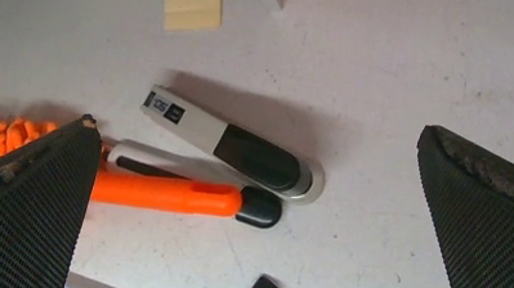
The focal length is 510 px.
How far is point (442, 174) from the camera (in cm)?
13.1
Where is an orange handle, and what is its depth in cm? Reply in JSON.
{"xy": [124, 189], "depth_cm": 38.4}
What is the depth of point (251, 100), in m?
0.41
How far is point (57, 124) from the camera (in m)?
0.45
